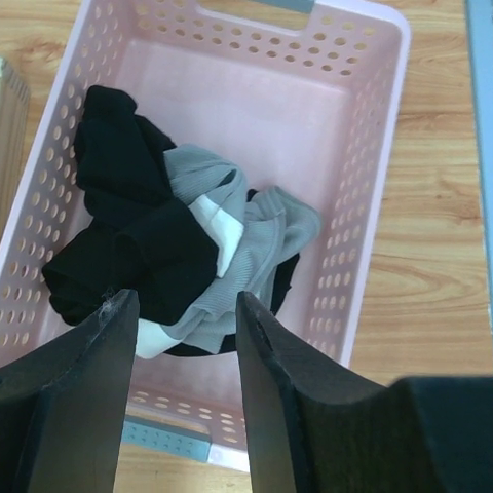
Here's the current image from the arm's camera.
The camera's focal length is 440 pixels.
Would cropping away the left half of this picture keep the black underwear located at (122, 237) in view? no
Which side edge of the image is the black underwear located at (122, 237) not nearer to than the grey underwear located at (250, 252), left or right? right
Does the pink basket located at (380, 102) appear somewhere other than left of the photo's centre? yes
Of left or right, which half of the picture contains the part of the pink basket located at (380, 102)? right
